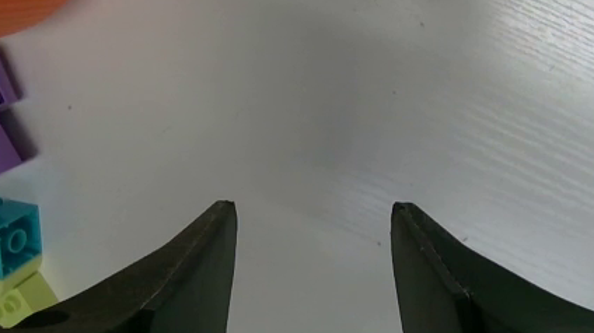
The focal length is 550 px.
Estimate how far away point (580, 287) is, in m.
0.253
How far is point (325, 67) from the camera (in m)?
0.254
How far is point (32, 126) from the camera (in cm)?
30.1
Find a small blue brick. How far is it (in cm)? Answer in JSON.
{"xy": [6, 232], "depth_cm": 29.8}
